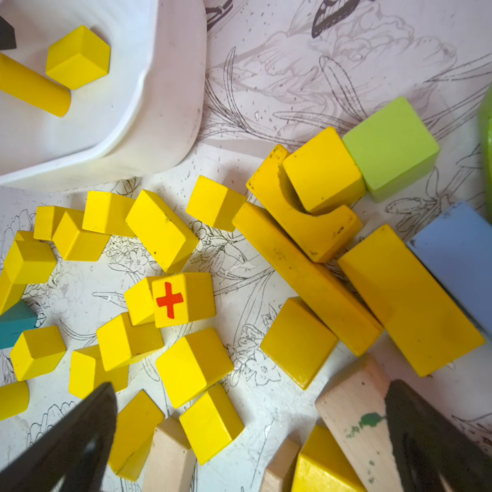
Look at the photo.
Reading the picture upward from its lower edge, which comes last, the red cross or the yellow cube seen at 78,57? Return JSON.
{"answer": "the yellow cube"}

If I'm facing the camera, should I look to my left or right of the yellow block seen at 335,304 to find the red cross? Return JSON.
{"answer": "right"}

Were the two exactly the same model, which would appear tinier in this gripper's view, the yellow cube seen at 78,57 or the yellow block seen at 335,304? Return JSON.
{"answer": "the yellow cube"}

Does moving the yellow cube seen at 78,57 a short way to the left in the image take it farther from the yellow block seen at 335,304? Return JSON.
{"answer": "yes"}

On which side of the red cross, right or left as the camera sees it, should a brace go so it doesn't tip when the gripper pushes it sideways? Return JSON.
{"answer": "left"}

